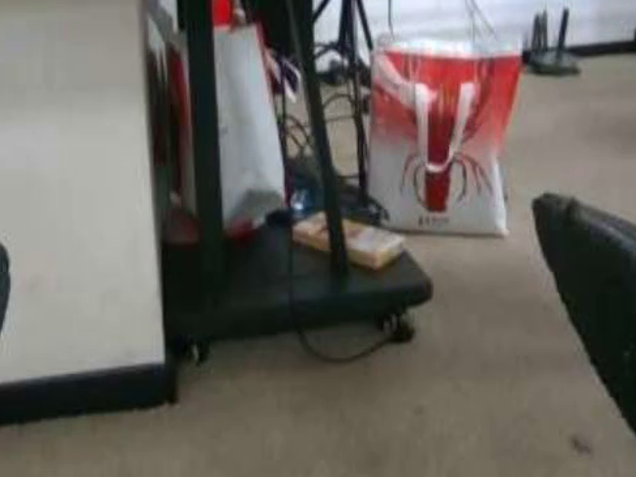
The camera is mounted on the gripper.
Tell me how far it is between pixel (237, 396) and pixel (529, 79). Answer in centimetres. Answer: 223.9 centimetres
Tell me how far into the scene pixel (237, 396) sits, measured from the camera. Answer in centimetres. Answer: 91.6 centimetres
Determine the distance from pixel (496, 290) to pixel (381, 427). Answer in centimetres. Answer: 41.5 centimetres
Please tell me the depth of pixel (530, 37) as seen from the camera. Answer in centimetres. Answer: 312.8 centimetres
For this image, determine the depth of pixel (496, 290). Answer in centimetres. Answer: 119.4 centimetres
Which one's further back, pixel (190, 404) or pixel (529, 79)? Answer: pixel (529, 79)
Using depth, how far is pixel (530, 37) from pixel (190, 404)? Answer in centimetres. Answer: 266.4 centimetres
